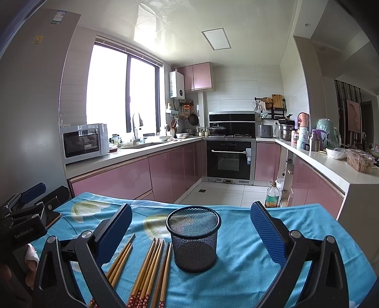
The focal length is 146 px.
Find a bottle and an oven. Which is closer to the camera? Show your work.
Bottle: pixel (271, 197), depth ≈ 150.1 cm
Oven: pixel (228, 158), depth ≈ 236.6 cm
Compare the depths: 150.1 < 236.6
Closer: bottle
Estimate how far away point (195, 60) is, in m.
2.252
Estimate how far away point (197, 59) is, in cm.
221.1
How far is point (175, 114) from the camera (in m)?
2.581
